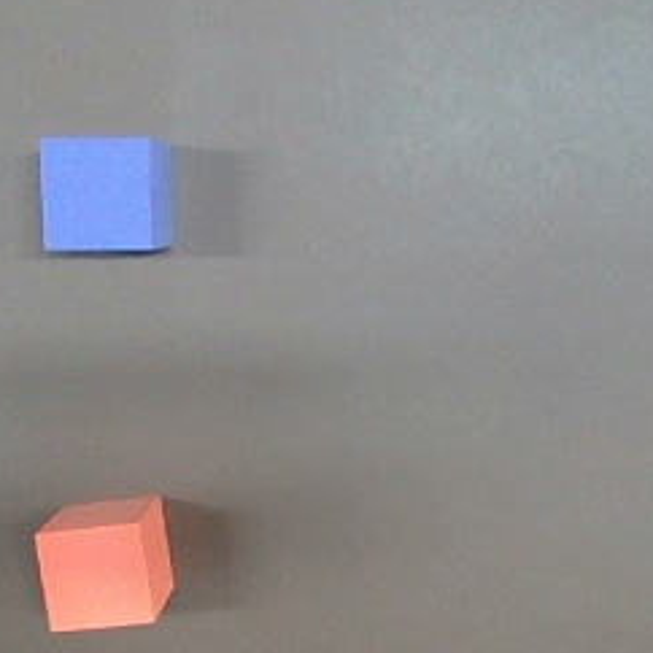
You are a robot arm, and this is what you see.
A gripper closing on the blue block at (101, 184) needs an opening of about 7.0 cm.
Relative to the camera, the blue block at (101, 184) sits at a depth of 55.6 cm.
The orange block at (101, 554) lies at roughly 59.3 cm from the camera.
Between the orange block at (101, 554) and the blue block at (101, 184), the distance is 20.7 cm.
